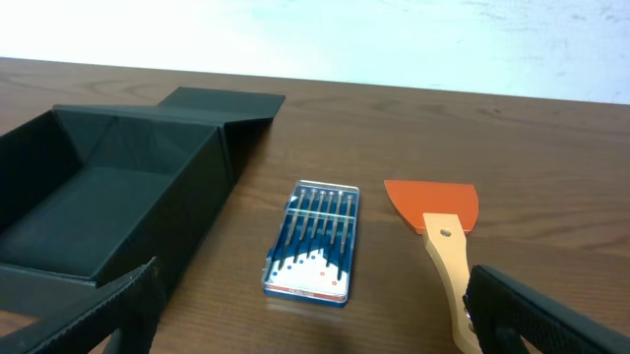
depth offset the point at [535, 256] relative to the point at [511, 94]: -0.268m
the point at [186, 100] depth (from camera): 0.526m
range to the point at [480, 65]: 0.535m
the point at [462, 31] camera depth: 0.508m
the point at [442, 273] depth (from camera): 0.271m
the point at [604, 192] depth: 0.359m
